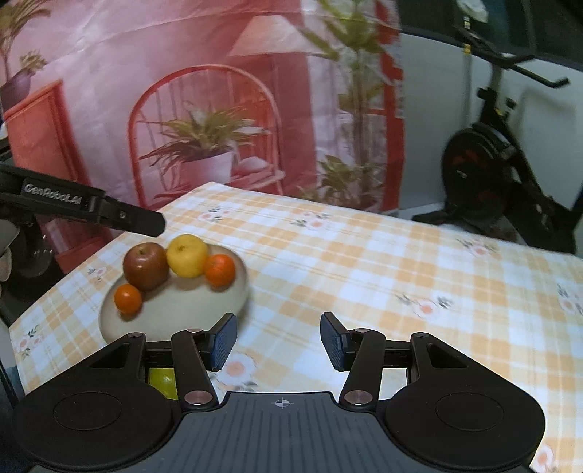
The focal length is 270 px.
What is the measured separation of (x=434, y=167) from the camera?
1.295 m

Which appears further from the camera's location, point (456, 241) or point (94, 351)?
point (456, 241)

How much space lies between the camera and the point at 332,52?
629mm

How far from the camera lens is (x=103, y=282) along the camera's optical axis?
1.227 feet

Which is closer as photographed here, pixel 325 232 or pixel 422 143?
pixel 325 232

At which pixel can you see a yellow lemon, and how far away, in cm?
(188,254), 31.5 cm

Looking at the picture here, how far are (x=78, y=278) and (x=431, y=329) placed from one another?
0.540m

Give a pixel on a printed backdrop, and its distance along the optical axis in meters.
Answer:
[204, 108], 0.603 meters

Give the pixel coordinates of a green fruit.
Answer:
[162, 382]

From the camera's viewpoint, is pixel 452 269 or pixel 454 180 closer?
pixel 452 269

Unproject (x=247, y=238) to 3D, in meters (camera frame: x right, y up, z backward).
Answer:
(-0.049, 0.026, -0.430)

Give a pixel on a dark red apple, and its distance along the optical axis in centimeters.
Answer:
(146,265), 31.2 centimeters

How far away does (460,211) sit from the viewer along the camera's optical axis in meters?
1.167

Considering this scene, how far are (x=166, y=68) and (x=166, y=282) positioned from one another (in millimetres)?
529

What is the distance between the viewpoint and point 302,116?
0.717 m

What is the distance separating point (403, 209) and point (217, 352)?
149.9 cm

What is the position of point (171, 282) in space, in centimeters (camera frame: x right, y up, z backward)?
(-14.6, -3.8, -34.8)

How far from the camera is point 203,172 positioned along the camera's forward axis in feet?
2.263

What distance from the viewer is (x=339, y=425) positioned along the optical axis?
0.158 feet

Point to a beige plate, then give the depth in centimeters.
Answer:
(182,313), 30.2 centimeters

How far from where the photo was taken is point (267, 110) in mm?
670

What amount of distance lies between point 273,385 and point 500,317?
0.263 metres
